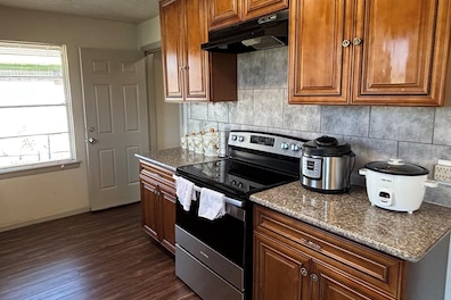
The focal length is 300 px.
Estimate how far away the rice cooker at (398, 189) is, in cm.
138.2
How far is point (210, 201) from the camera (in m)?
1.946
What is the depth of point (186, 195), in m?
2.215
